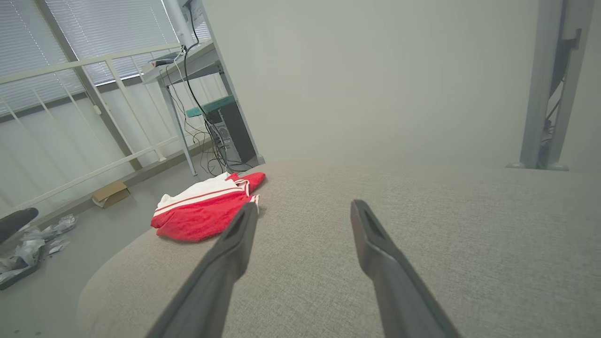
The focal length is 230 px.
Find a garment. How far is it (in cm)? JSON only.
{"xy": [195, 214], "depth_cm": 35.2}
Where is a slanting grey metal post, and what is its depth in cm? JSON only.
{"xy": [92, 94], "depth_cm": 166.2}
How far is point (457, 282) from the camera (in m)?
0.178
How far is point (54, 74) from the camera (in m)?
1.502
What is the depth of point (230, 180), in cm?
43.6
